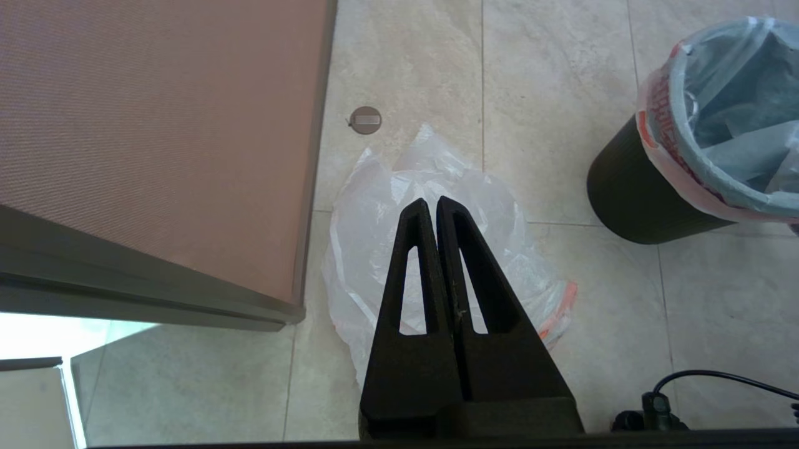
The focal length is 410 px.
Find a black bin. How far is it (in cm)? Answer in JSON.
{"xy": [630, 193], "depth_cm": 64.3}
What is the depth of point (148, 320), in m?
0.31
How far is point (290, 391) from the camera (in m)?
0.63
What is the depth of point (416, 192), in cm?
55.8
